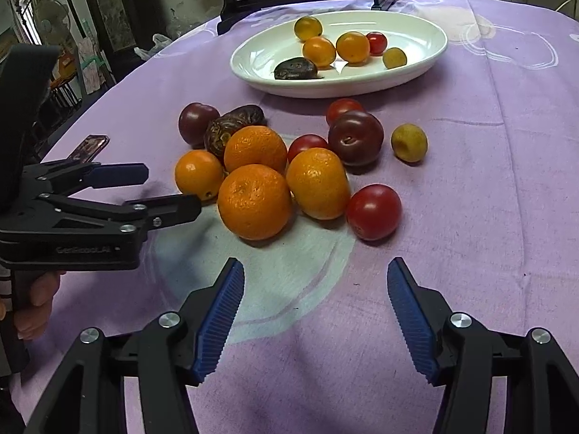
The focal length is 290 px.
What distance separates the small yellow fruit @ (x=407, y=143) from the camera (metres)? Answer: I'd say 0.188 metres.
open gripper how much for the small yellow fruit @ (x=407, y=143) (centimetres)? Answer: Something like 2.6 centimetres.
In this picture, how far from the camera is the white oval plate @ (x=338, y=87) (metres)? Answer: Around 0.231 metres.
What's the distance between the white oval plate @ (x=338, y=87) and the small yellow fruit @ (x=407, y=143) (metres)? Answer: About 0.081 metres apart.
